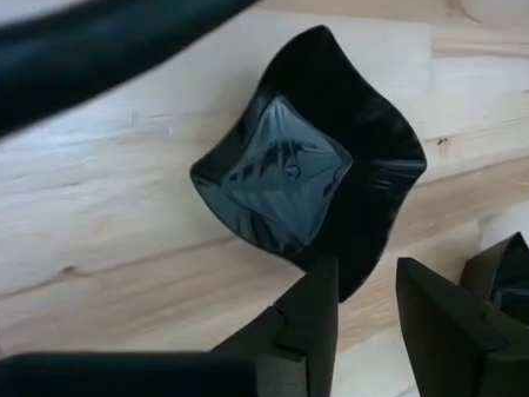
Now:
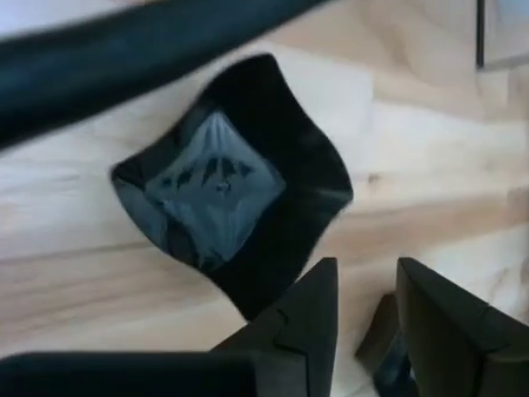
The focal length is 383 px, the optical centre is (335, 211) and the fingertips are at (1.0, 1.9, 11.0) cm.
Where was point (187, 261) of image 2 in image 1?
[269, 250]
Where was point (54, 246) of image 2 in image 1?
[151, 250]
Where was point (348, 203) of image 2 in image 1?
[422, 171]
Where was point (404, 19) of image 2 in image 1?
out of view
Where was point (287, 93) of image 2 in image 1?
[345, 64]
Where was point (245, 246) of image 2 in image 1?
[322, 228]
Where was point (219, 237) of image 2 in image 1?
[295, 222]
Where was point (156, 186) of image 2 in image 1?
[231, 180]
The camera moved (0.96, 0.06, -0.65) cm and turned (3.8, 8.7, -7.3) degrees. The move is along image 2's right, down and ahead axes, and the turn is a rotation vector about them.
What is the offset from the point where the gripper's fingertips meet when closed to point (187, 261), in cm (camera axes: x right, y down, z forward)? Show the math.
In image 1: (269, 250)
Lens distortion: small, but the parallax is too slight for a reliable depth
Estimated depth ≈ 17.2 cm
Right of the camera = (x − centre x) × depth / focal length = (187 − 335) × 17.2 / 383 = -6.6 cm
Down from the camera = (y − centre y) × depth / focal length = (261 − 211) × 17.2 / 383 = 2.2 cm
Offset = (right, down, depth) − fingertips = (-6.6, 2.2, 17.2) − (1.0, 1.9, 11.0) = (-7.6, 0.3, 6.2) cm
Is that point where the fingertips would close? no
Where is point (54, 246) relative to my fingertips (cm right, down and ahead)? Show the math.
In image 1: (151, 250)
Lens distortion: small, but the parallax is too slight for a reliable depth
Estimated depth ≈ 14.3 cm
Right of the camera = (x − centre x) × depth / focal length = (54 − 335) × 14.3 / 383 = -10.5 cm
Down from the camera = (y − centre y) × depth / focal length = (246 − 211) × 14.3 / 383 = 1.3 cm
Offset = (right, down, depth) − fingertips = (-10.5, 1.3, 14.3) − (1.0, 1.9, 11.0) = (-11.5, -0.6, 3.3) cm
Is that point where the fingertips would close? no
